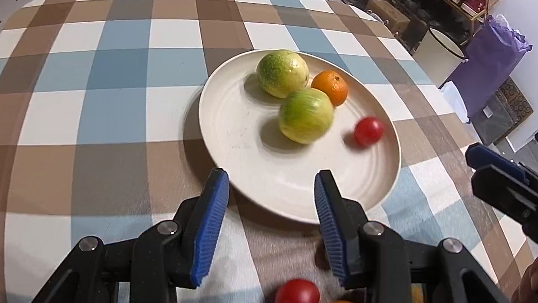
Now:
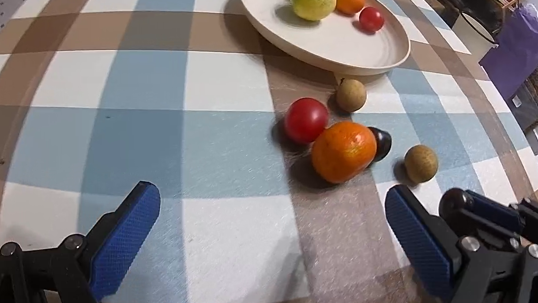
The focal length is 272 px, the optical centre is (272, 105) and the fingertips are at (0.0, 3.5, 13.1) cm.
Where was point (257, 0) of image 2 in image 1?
[221, 111]
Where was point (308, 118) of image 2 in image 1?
[299, 301]
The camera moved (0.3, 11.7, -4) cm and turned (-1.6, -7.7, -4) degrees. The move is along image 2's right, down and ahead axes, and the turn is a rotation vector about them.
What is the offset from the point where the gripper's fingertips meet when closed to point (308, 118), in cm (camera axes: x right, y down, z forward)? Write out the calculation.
Same point in image 1: (299, 301)
Lens distortion: too large to triangulate
Depth ≈ 17.7 cm
Right of the camera = (x - centre x) · depth / focal length = (308 - 272) · 17.7 / 272 = 2.3 cm
Down from the camera = (y - centre y) · depth / focal length = (118 - 105) · 17.7 / 272 = 0.8 cm
From the fingertips = (right, down, depth) - fingertips = (2.3, 0.8, 17.7) - (0.0, 3.5, 13.1) = (2.3, -2.7, 4.6) cm
Would closing now pinch that exact spot? no
